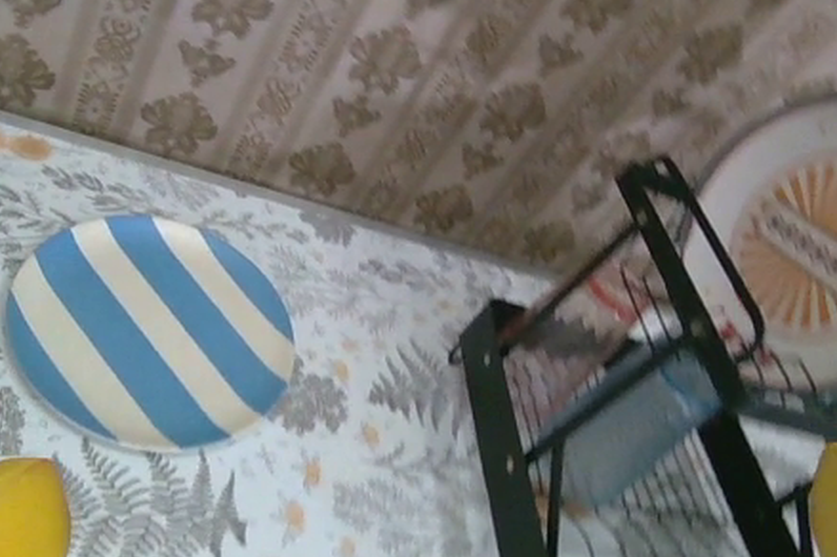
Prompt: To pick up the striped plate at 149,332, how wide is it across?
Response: That'd be about 19.9 cm.

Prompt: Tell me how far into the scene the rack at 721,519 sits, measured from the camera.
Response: 70.3 cm or so.

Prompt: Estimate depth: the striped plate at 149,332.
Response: I'd say 52.8 cm.

